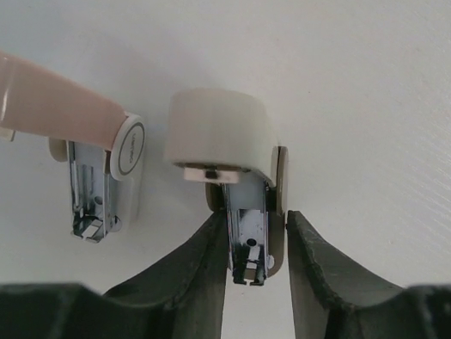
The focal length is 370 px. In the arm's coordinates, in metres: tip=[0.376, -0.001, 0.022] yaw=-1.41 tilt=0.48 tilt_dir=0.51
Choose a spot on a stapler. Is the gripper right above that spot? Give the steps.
Stapler: at (8, 96)
Spot straight below the gripper: (257, 218)
Offset right in the picture ≈ -0.044 m
Offset up in the picture ≈ 0.061 m
Picture right, in the arm's axes = (cos(yaw), sin(yaw)) = (cos(-1.41), sin(-1.41)) = (0.160, -0.987)
Picture up, in the arm's axes = (-sin(yaw), cos(yaw)) = (0.987, 0.160)
Move = offset right × picture right + offset up × picture up = -0.044 × (0.160, -0.987) + 0.061 × (0.987, 0.160) = (0.053, 0.053) m
Goal = tip + move = (0.376, -0.001) + (0.053, 0.053) = (0.429, 0.052) m
Length of the move = √(0.053² + 0.053²) = 0.075 m
Lined up (within 0.02 m)? 0.075 ≥ 0.02, so no
